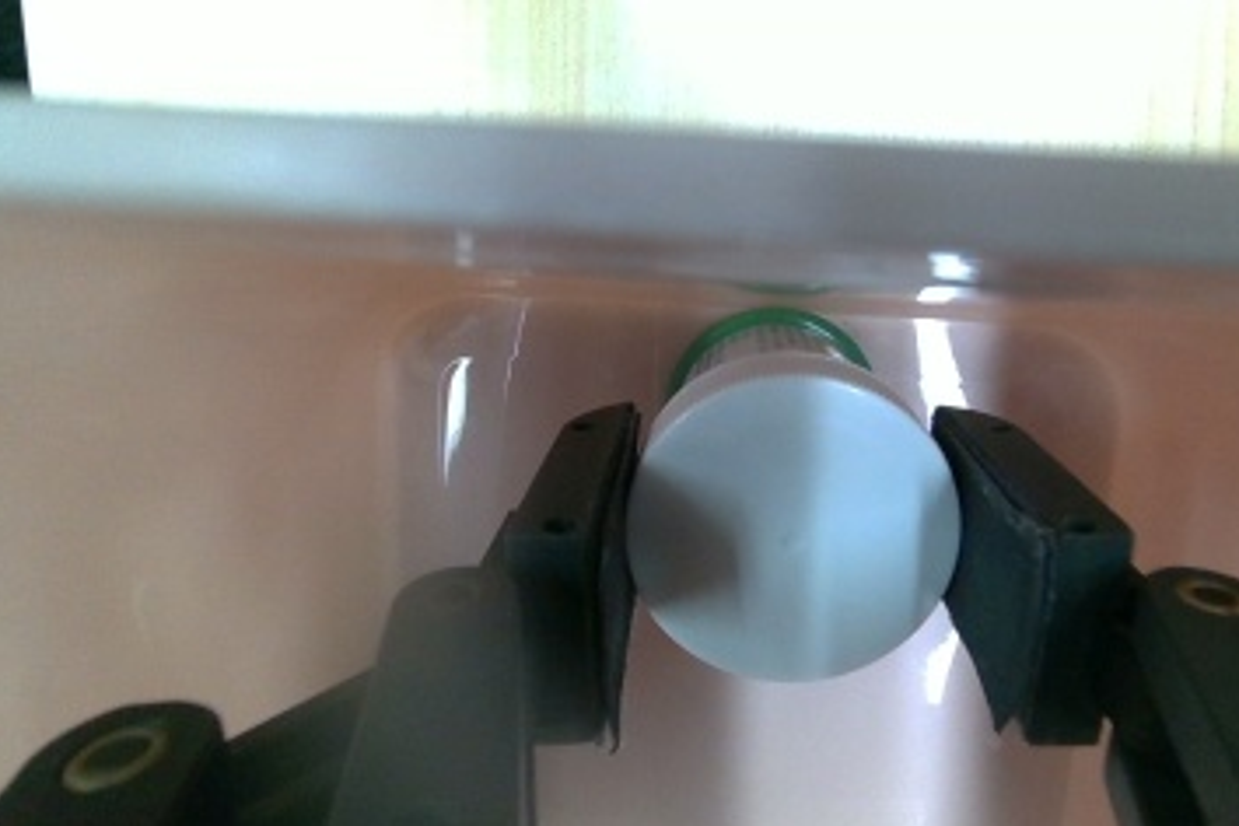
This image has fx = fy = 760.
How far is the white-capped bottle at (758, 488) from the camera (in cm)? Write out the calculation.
Physical span ≈ 3.6 cm
Opposite edges: (646, 451), (958, 555)
Span in the image = √((958 - 646)² + (555 - 451)²) = 329 px
Depth = focal length · physical span / span in the image = 760 · 3.6 / 329 = 8.3 cm
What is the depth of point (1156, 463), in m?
0.148
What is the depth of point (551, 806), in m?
0.167
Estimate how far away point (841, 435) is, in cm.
7.9
